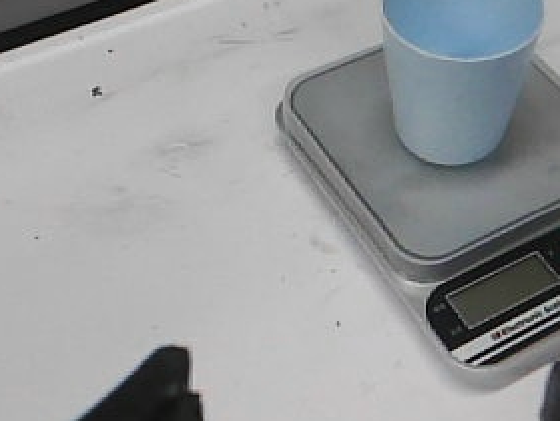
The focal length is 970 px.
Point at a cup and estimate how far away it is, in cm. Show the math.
Location: (461, 16)
Endpoints: (385, 59), (531, 59)
Size in pixels = 531 − 385 = 146 px
Actual size ≈ 6.6 cm
Depth = focal length × actual size / size in pixels = 970 × 6.6 / 146 = 43.8 cm
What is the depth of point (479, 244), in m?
0.464
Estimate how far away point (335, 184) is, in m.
0.494
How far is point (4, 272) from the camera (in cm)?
49.0
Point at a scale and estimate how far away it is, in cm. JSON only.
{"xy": [523, 250], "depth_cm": 47.7}
